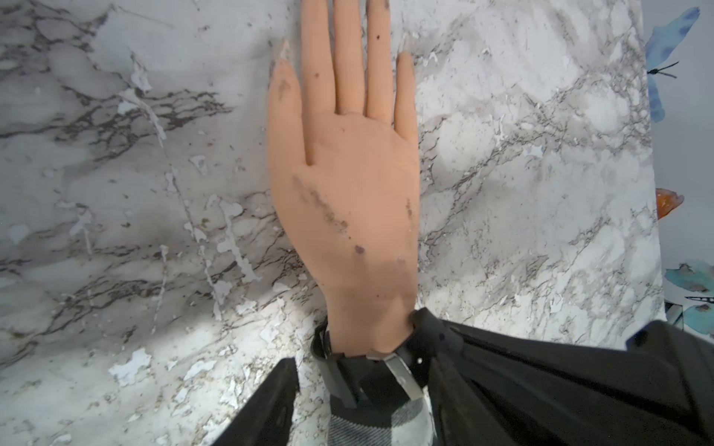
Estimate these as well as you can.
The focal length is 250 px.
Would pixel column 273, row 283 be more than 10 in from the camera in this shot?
no
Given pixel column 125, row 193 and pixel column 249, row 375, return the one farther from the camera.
pixel column 249, row 375
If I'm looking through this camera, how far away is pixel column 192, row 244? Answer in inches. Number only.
5.0
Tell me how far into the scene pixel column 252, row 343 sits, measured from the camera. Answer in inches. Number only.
5.6
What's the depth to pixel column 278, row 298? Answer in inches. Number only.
5.8
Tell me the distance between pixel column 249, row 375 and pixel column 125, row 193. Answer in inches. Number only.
4.2
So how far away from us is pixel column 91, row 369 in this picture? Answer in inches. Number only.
4.4
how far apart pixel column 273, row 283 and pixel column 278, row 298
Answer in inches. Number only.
0.4
